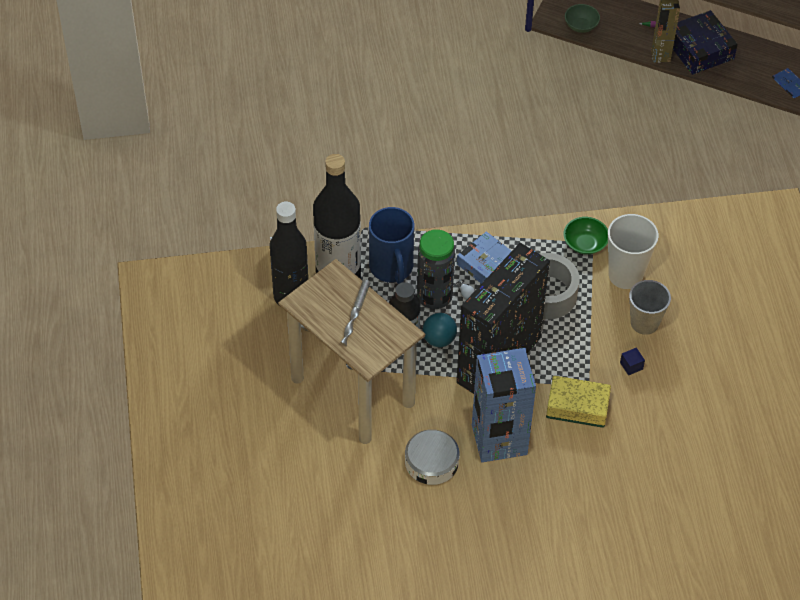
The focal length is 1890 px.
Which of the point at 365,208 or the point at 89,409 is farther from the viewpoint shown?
the point at 365,208

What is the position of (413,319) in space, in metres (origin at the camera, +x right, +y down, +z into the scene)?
(0.022, 0.031, 3.036)

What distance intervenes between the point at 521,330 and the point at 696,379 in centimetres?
30.7

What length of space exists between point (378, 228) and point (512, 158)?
144.7 centimetres

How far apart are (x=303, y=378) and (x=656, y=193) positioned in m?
1.674

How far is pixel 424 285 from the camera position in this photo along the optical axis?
309.4cm

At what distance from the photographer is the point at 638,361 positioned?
3.055 metres

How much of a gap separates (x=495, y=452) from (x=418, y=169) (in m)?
1.674

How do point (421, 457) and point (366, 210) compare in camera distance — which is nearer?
point (421, 457)

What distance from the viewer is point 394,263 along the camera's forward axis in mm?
3133

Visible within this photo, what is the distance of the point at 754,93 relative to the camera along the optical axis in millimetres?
4670

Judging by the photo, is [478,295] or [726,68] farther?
[726,68]

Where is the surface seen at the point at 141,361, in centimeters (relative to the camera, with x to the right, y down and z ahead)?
(-42.1, 10.0, 307.9)

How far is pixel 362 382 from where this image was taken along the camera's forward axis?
9.342ft

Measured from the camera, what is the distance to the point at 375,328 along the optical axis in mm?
2872

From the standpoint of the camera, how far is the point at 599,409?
9.815 ft

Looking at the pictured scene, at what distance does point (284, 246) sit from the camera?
301.6 cm
